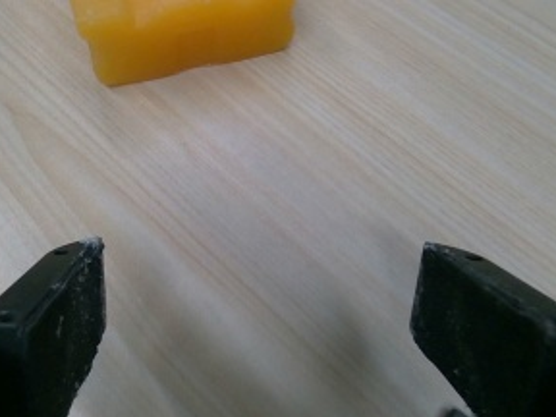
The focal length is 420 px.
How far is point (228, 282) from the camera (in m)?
0.127
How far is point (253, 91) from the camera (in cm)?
14.9
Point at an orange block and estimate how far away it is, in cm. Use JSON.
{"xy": [186, 33], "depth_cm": 13.3}
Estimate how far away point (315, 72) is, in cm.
15.2
